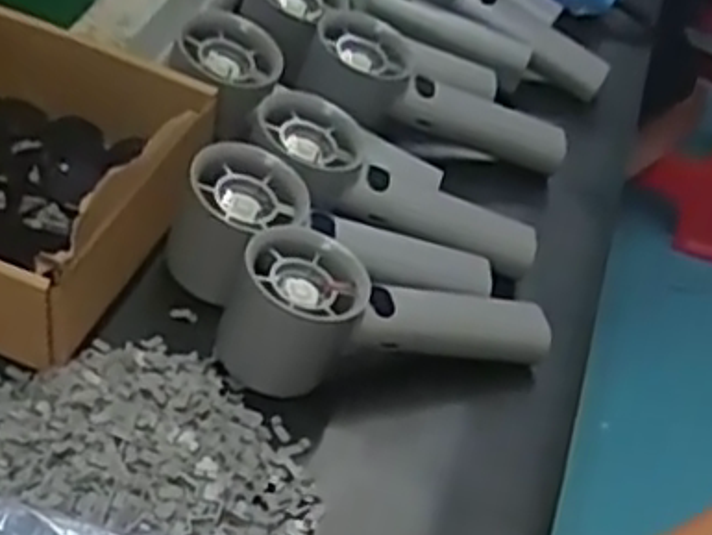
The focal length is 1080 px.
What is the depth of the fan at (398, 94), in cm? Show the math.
Edges: (313, 37), (552, 173)
Physical size ≈ 15.7 cm
Size in the image = sqrt((552 - 313)^2 + (173 - 37)^2) = 275 px
Distance from the camera = focal length * physical size / size in the image = 1080 * 15.7 / 275 = 61.7 cm
